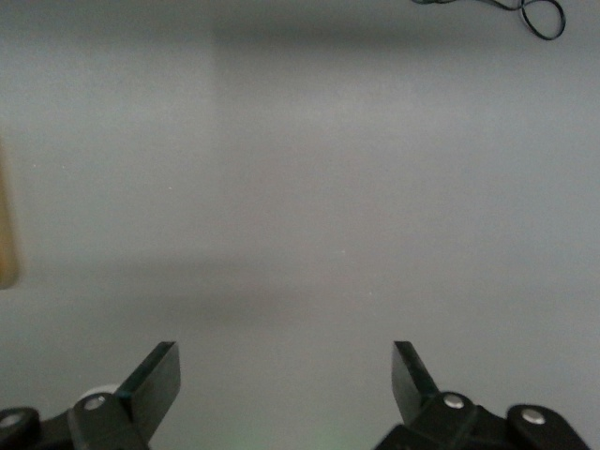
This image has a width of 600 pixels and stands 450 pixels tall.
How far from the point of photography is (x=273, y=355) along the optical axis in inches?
24.58

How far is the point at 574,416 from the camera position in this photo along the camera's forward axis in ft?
2.185

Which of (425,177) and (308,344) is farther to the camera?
(308,344)

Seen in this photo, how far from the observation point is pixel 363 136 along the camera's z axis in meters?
0.560

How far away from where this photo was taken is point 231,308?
0.606 meters

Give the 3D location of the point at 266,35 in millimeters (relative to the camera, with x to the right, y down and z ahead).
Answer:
(-52, -281, 529)

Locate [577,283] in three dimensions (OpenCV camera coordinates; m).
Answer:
(0.471, 0.098, 0.616)

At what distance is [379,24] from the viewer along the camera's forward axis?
1.742ft

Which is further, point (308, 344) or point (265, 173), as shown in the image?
point (308, 344)

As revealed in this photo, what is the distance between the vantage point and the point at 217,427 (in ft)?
2.124

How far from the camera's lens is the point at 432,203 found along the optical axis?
583 millimetres

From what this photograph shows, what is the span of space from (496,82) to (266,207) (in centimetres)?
40.3

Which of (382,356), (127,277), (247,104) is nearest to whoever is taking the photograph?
(247,104)

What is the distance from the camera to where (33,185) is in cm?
55.8

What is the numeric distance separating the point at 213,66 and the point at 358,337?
494 millimetres

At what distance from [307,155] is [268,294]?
0.236 meters

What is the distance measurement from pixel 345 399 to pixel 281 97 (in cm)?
52.4

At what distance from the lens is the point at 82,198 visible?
56.4 cm

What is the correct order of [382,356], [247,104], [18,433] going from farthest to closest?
[382,356]
[247,104]
[18,433]

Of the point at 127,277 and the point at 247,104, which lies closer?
the point at 247,104

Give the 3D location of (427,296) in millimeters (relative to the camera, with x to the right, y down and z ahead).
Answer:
(211, 119, 612)

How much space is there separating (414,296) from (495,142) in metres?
0.279

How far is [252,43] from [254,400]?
58.8 centimetres
